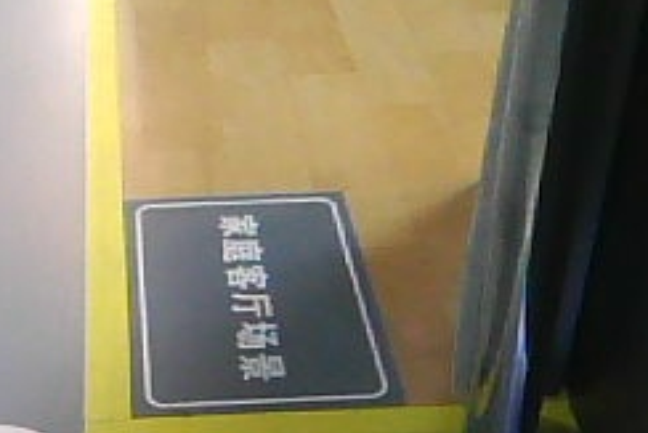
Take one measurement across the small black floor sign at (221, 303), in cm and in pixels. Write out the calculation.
True span ~ 29.8 cm
Edge pixels: (135, 307), (374, 297)
Apparent span = sqrt((374 - 135)**2 + (307 - 297)**2) = 239 px
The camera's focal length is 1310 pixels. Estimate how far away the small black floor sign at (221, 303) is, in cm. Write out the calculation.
Distance = focal length * true span / apparent span = 1310 * 29.8 / 239 = 163.3 cm
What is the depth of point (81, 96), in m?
2.09
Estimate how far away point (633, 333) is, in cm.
123.6
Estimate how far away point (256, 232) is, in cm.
176.1
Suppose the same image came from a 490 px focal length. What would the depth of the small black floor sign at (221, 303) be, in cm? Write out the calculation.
Distance = focal length * true span / apparent span = 490 * 29.8 / 239 = 61.1 cm
